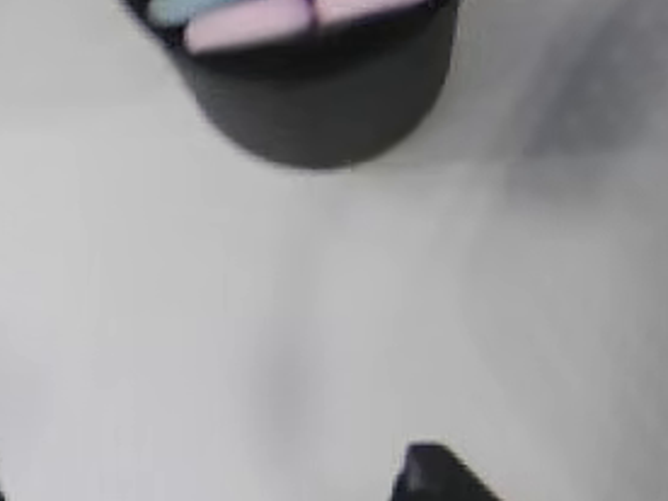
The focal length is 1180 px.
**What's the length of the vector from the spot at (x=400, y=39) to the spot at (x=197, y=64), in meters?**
0.042 m.

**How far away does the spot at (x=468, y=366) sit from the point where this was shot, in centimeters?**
33.6 cm.

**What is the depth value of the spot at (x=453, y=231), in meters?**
0.341 m.

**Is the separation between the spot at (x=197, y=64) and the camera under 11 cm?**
No.

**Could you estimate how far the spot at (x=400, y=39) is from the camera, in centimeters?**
24.5 cm.

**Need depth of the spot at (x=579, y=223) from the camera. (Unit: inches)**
13.4 in.

